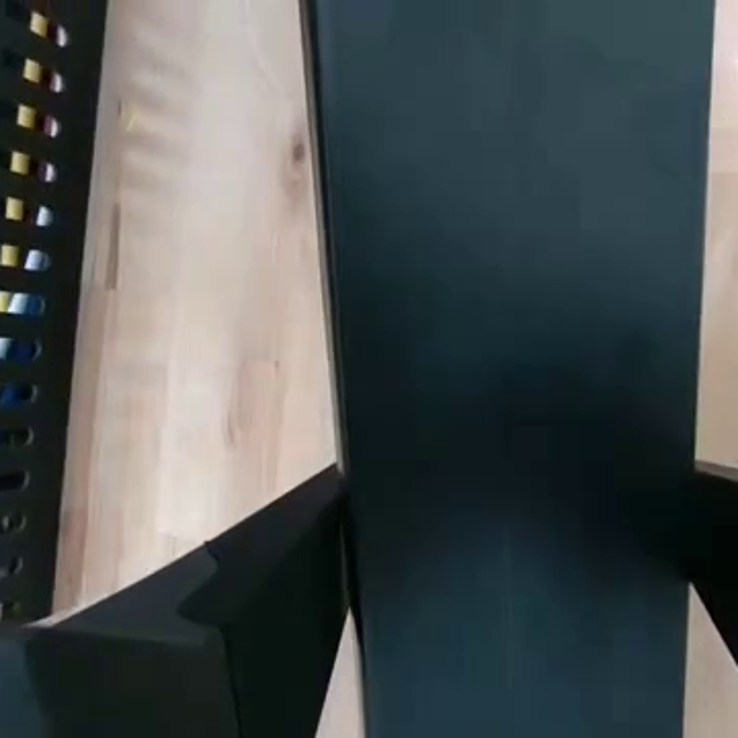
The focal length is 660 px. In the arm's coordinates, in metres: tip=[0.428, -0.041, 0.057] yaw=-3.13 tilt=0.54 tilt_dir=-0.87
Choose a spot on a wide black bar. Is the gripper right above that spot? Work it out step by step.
Wide black bar: at (509, 351)
Spot straight below the gripper: (515, 486)
Gap right in the picture ≈ 0.005 m
Gap up in the picture ≈ 0.020 m
Picture right, in the arm's axes = (cos(yaw), sin(yaw)) = (cos(-3.13), sin(-3.13)) = (-1.000, -0.012)
Picture up, in the arm's axes = (-sin(yaw), cos(yaw)) = (0.012, -1.000)
Move = gap right · picture right + gap up · picture up = 0.005 · (-1.000, -0.012) + 0.020 · (0.012, -1.000) = (-0.005, -0.020) m
Goal = tip + move = (0.428, -0.041) + (-0.005, -0.020) = (0.423, -0.061) m
Distance to move = √((-0.005)² + (-0.020)²) = 0.021 m
Lined up (within 0.02 m)? 0.021 ≥ 0.02, so no
